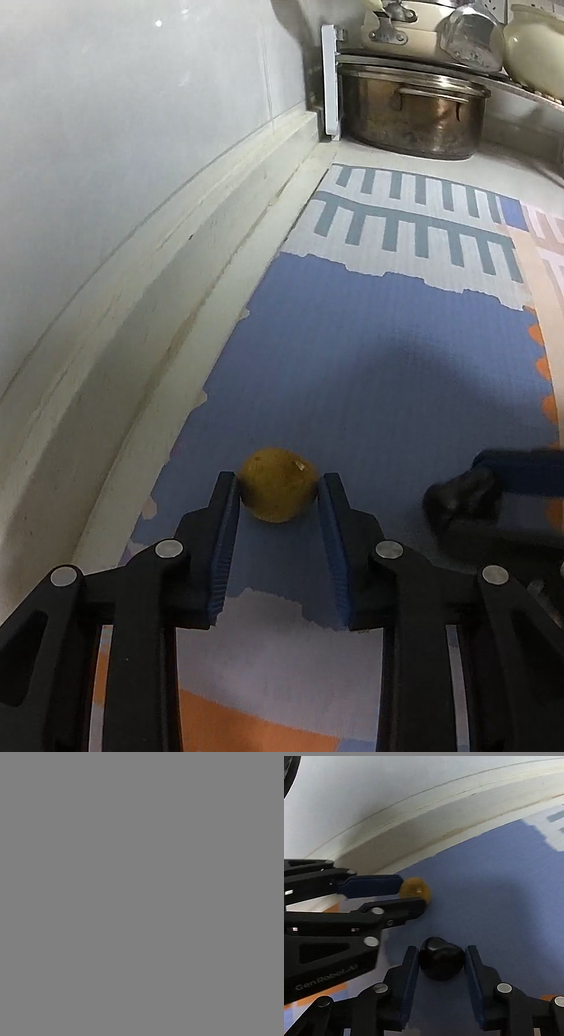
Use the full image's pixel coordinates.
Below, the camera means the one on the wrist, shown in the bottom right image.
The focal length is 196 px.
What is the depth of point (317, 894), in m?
0.129
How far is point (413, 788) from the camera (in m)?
0.192
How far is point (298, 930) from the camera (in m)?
0.080
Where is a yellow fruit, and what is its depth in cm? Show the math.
Position in the image: (416, 888)
Edge pixels: (400, 885), (430, 892)
Span in pixels = √((430 - 400)² + (892 - 885)²) = 31 px
Real span ≈ 2.5 cm
Distance = focal length · real span / span in pixels = 196 · 2.5 / 31 = 15.8 cm
